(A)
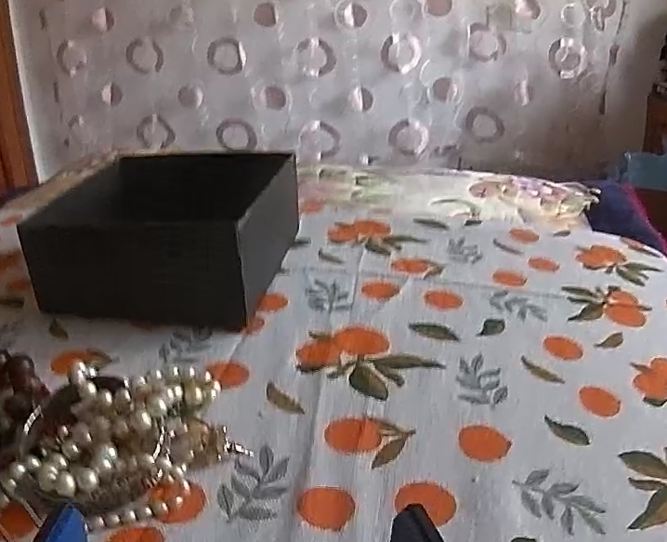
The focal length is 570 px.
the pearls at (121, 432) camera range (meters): 0.186
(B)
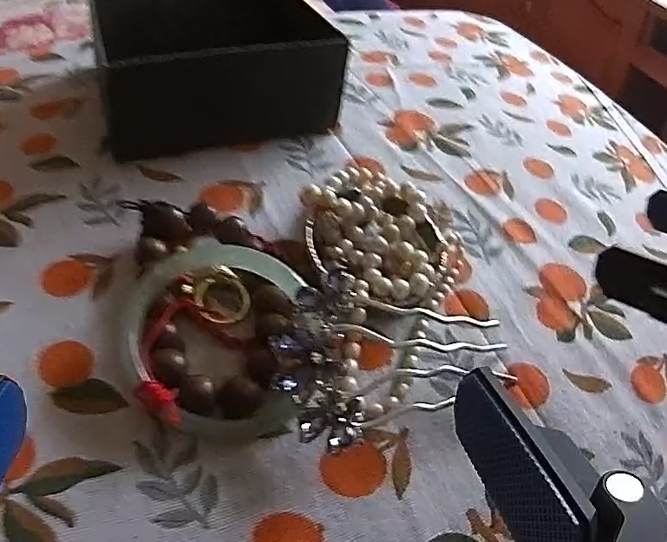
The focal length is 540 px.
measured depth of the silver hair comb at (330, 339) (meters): 0.177
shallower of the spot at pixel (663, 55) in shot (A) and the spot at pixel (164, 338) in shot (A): spot at pixel (164, 338) in shot (A)
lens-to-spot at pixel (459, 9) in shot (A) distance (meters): 1.908
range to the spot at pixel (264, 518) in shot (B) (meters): 0.151
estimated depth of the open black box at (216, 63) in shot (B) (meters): 0.233
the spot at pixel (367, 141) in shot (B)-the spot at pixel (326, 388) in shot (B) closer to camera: spot at pixel (326, 388) in shot (B)
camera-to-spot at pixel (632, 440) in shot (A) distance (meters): 0.213
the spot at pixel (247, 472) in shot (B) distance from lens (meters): 0.160
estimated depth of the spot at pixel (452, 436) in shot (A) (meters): 0.216
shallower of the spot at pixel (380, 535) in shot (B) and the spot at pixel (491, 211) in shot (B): spot at pixel (380, 535) in shot (B)
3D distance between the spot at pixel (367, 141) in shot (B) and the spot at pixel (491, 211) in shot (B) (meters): 0.081
